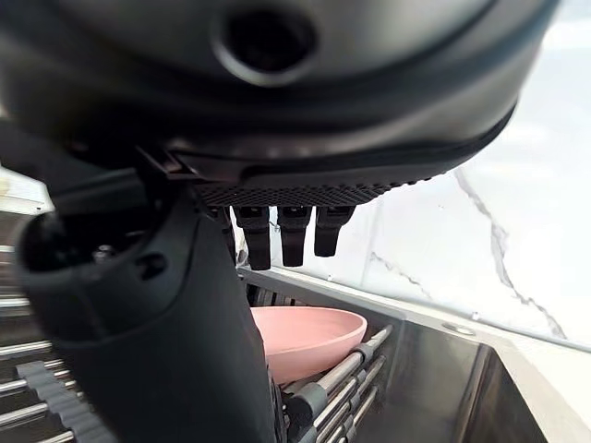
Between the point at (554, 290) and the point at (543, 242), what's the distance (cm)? 6.2
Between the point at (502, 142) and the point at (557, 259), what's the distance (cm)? 17.0
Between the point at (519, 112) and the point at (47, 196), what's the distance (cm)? 50.7
